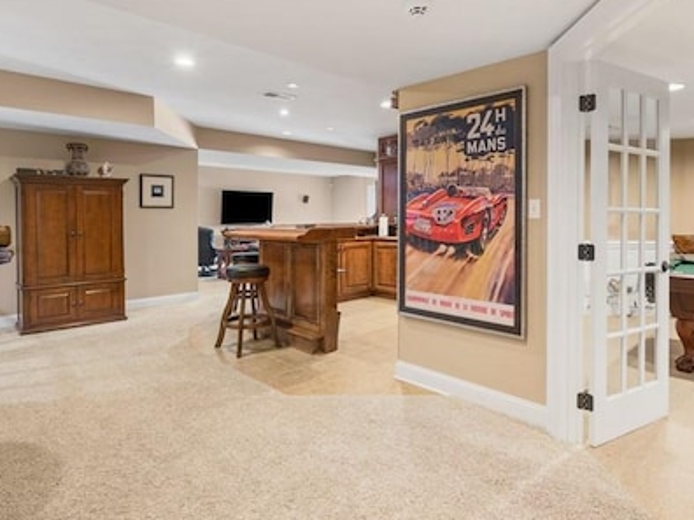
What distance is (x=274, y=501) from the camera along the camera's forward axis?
1996 mm

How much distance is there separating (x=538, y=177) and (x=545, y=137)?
22 cm

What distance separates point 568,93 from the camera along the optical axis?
2.29m

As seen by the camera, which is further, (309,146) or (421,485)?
(309,146)

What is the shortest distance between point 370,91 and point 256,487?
354 centimetres

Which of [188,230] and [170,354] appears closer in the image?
[170,354]

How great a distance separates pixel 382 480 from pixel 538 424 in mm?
1018

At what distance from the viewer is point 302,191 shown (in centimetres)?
1141

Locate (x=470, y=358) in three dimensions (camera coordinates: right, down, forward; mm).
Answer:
(774, 598, 2940)

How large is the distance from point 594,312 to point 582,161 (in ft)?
2.55

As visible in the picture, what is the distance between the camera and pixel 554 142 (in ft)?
7.70

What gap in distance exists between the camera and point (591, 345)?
239 cm

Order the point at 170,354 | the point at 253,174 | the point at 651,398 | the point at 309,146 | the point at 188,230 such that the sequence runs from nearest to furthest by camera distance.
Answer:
the point at 651,398 → the point at 170,354 → the point at 188,230 → the point at 309,146 → the point at 253,174

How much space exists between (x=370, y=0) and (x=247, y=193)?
8584 mm

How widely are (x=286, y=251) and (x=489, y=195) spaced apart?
2.10 meters

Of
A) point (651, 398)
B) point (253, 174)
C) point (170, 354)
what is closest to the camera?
point (651, 398)

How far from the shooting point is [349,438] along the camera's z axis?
252 centimetres

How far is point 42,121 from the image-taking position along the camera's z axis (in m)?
4.55

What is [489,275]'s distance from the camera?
9.07ft

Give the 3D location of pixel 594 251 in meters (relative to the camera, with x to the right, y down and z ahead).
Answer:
(1.26, -0.05, 2.33)

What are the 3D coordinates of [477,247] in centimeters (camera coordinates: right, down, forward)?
(80, -8, 281)

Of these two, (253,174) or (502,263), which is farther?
(253,174)

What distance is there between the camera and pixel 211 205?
32.7ft
